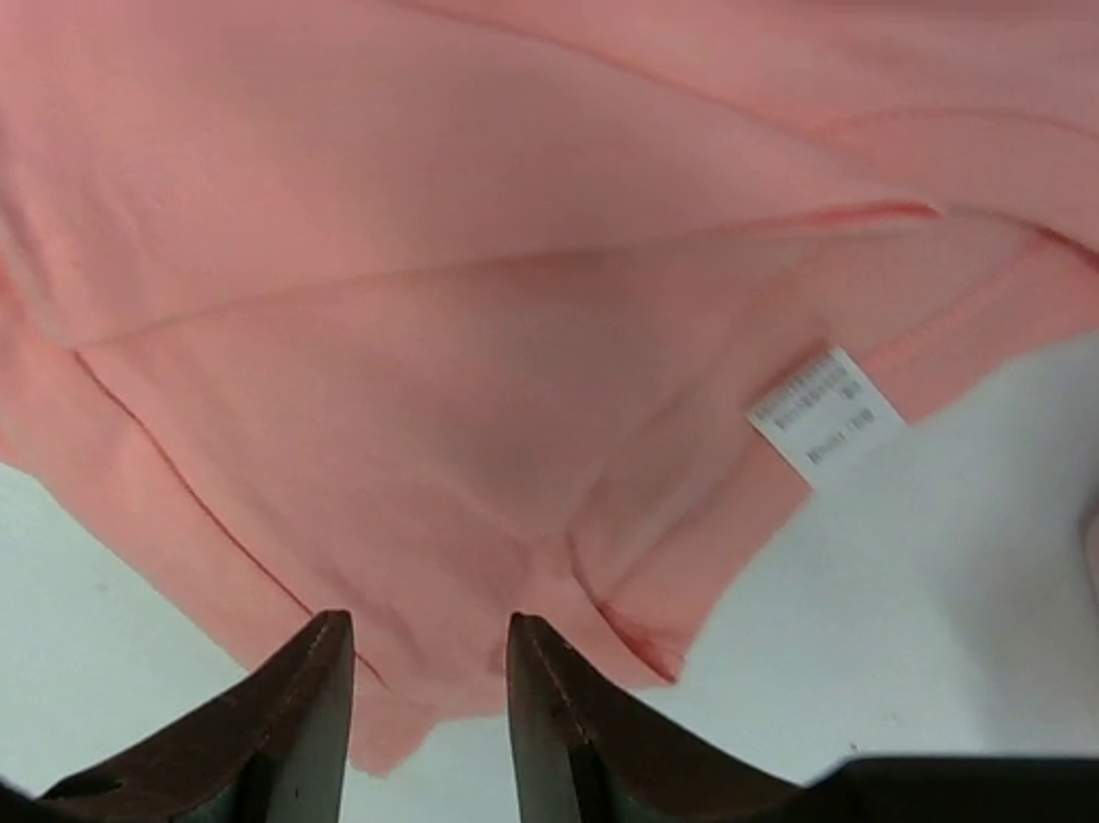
Quick check: the white printed care label seen at (827,416) wider than 1 centimeter? (yes/no)
Answer:
yes
Q: distance between the pink cloth seen at (388,311) and the white printed care label seen at (827,416)?
Answer:
10 centimeters
What's the range from the camera to the white printed care label seen at (827,416)?
Answer:
19 centimeters
What's the camera's distance to the pink cloth seen at (388,311)?
Answer:
19 centimeters
